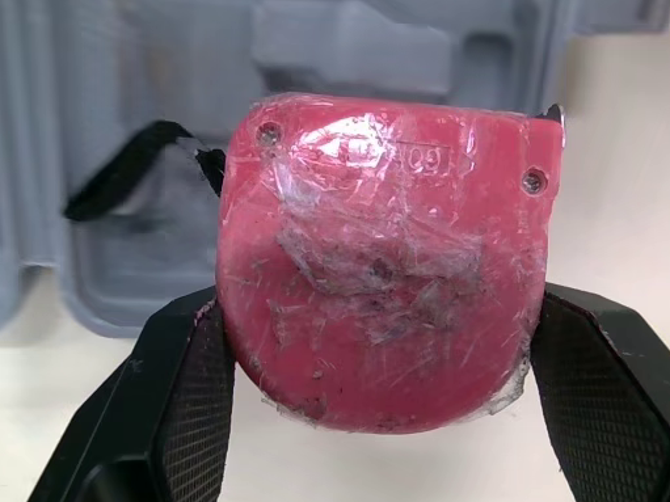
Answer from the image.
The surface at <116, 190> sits 0.124 m from the camera.
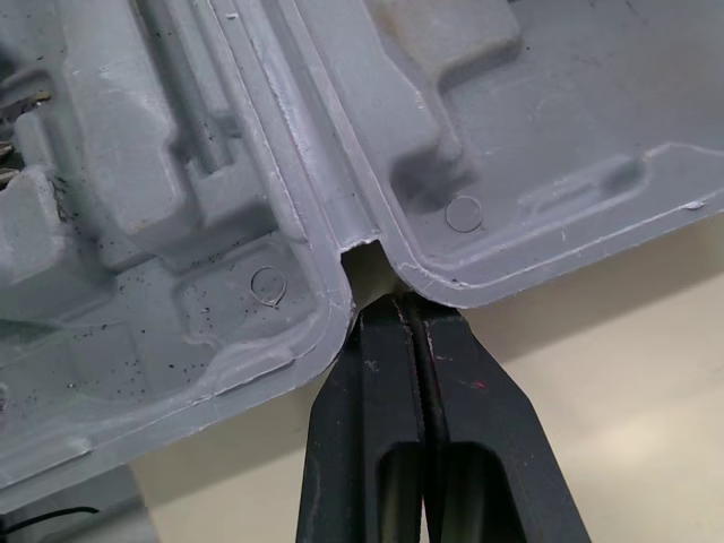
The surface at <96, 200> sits 0.106 m from the camera.
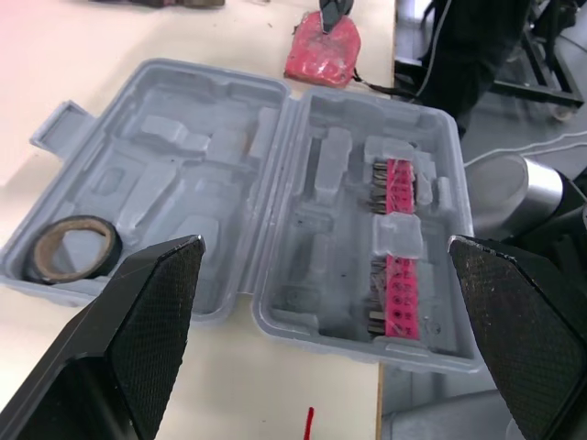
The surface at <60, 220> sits 0.200 m from the camera.
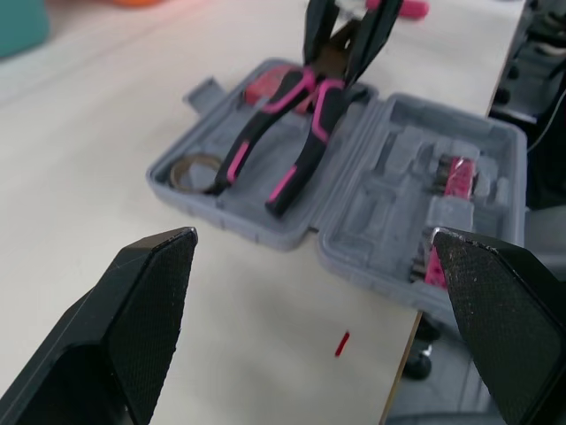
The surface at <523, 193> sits 0.245 m from the camera.
